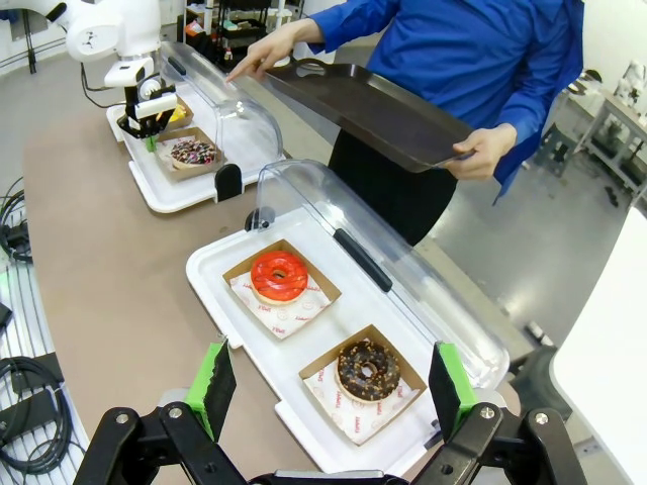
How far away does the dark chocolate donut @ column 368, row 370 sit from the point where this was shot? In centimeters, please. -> The dark chocolate donut @ column 368, row 370 appears at a camera distance of 49.8 centimeters.
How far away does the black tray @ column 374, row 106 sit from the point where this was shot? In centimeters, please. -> The black tray @ column 374, row 106 appears at a camera distance of 65.1 centimeters.
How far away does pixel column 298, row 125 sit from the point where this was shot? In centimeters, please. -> Pixel column 298, row 125 appears at a camera distance of 248.7 centimeters.
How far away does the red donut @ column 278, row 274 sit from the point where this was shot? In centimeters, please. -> The red donut @ column 278, row 274 appears at a camera distance of 56.9 centimeters.
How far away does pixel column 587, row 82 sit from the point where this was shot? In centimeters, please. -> Pixel column 587, row 82 appears at a camera distance of 245.2 centimeters.
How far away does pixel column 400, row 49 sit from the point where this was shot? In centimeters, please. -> Pixel column 400, row 49 appears at a camera distance of 68.2 centimeters.
